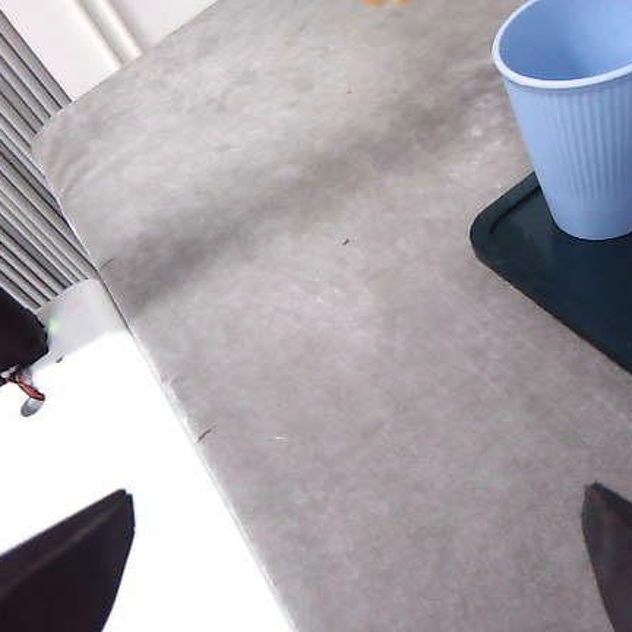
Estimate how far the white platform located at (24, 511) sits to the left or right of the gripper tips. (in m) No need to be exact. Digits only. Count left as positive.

+0.20

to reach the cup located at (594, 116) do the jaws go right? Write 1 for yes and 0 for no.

1

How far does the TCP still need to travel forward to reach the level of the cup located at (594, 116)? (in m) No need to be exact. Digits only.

0.20

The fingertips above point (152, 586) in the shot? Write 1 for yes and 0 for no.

1

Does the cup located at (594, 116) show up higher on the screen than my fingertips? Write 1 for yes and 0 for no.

1

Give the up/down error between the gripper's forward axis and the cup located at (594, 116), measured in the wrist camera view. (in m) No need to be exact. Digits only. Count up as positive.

+0.06

